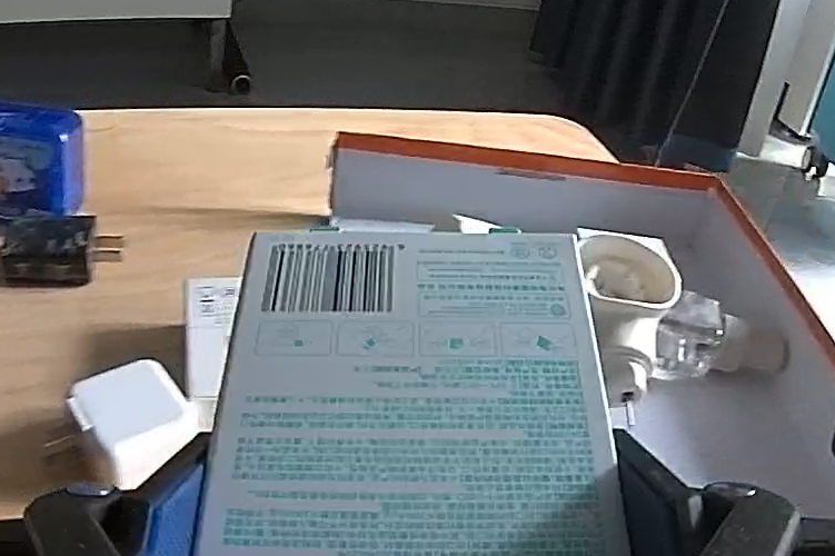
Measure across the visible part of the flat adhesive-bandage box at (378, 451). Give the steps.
Real size ≈ 6.6 cm
Edges: (211, 453), (614, 449)
Apparent size = sqrt((614 - 211)^2 + (453 - 449)^2) = 403 px
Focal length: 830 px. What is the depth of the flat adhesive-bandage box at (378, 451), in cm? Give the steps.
Distance = focal length * real size / apparent size = 830 * 6.6 / 403 = 13.6 cm
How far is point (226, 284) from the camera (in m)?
0.36
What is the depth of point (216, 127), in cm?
53.5
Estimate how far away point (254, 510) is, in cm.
12.3
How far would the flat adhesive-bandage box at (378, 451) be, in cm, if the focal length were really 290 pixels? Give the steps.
Distance = focal length * real size / apparent size = 290 * 6.6 / 403 = 4.7 cm
